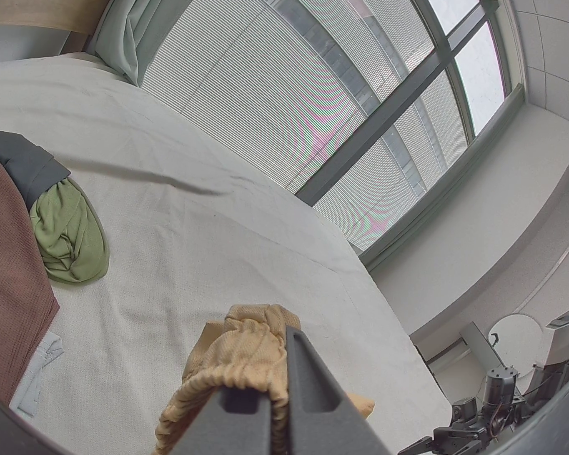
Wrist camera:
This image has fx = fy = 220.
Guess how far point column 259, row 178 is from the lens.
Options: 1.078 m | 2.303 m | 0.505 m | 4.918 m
1.078 m
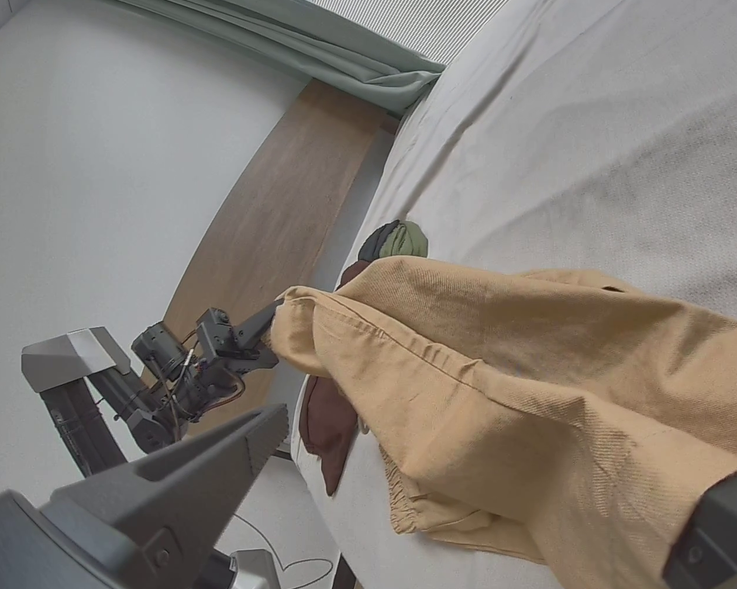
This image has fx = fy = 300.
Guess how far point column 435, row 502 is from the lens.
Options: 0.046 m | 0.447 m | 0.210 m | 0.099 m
0.210 m
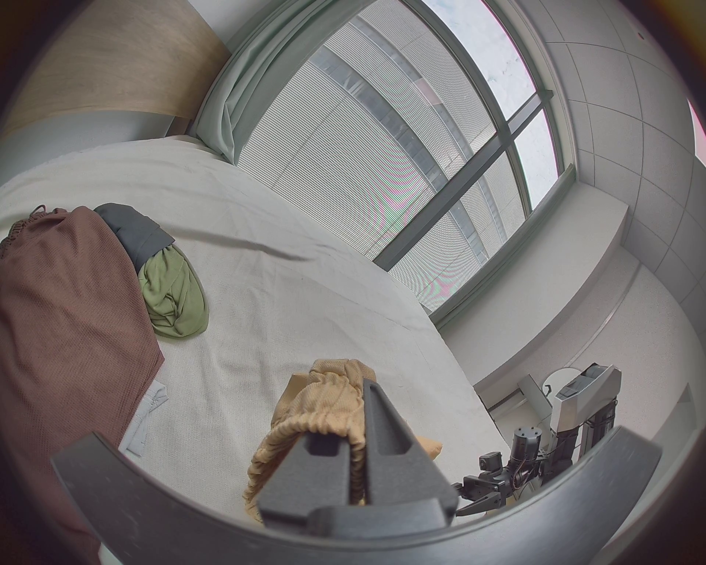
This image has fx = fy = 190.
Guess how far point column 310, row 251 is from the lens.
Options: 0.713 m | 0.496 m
0.713 m
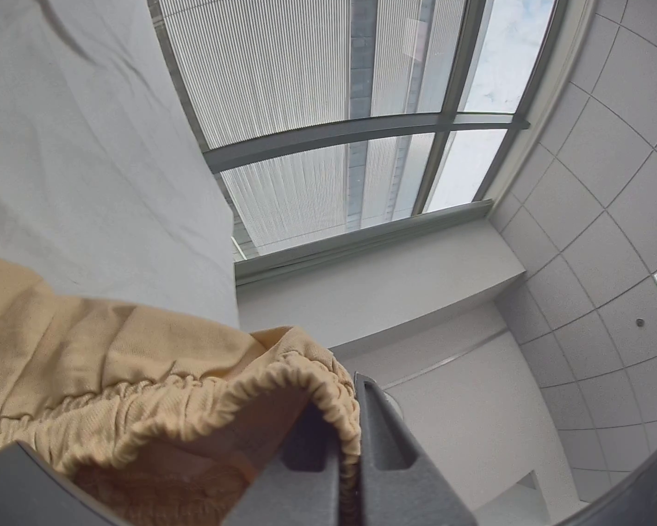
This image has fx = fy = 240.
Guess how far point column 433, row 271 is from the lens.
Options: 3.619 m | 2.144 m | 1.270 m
2.144 m
